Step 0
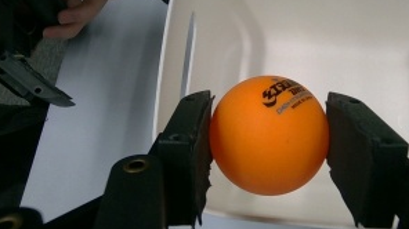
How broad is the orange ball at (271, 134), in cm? 3.2 cm
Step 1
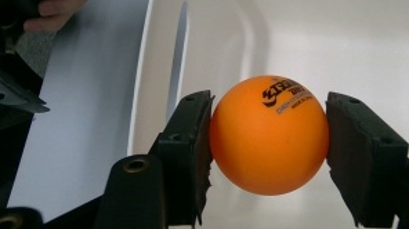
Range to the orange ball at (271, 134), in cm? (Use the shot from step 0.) 7.3 cm
